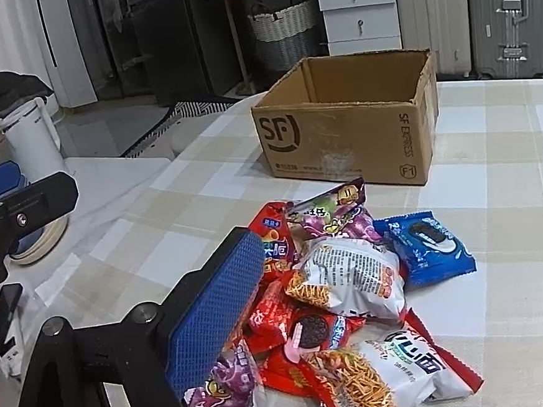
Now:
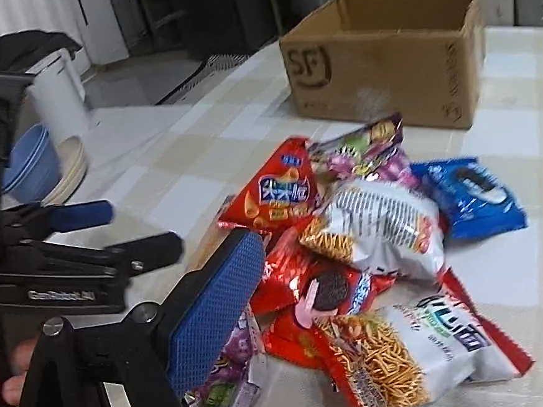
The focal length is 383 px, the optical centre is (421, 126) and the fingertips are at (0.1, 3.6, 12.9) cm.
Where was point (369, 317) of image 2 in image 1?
[346, 351]
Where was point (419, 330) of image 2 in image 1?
[387, 359]
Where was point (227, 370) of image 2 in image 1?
[232, 401]
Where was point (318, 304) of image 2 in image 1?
[303, 343]
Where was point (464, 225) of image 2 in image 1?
[420, 273]
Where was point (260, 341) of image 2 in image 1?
[258, 375]
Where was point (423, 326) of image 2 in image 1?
[390, 356]
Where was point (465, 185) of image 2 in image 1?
[420, 238]
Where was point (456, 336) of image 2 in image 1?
[417, 363]
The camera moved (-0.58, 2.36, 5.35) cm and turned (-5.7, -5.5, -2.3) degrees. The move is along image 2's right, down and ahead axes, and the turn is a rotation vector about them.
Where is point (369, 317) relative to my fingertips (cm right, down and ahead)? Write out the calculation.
Match in image 1: (346, 351)
Lens distortion: too large to triangulate
Depth by eye: about 19.9 cm
Right of the camera: about -3.0 cm
Down from the camera: about 10.9 cm
From the fingertips = (right, down, depth) - fingertips = (-3.0, 10.9, 19.9) - (0.1, 3.6, 12.9) = (-3.1, 7.3, 7.0) cm
Would the fingertips close on that exact spot? no
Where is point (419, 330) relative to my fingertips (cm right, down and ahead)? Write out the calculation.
Match in image 1: (387, 359)
Lens distortion: too large to triangulate
Depth by eye: about 18.9 cm
Right of the camera: about -0.1 cm
Down from the camera: about 11.2 cm
From the fingertips = (right, down, depth) - fingertips = (-0.1, 11.2, 18.9) - (0.1, 3.6, 12.9) = (-0.2, 7.6, 6.0) cm
Would the fingertips close on that exact spot? no
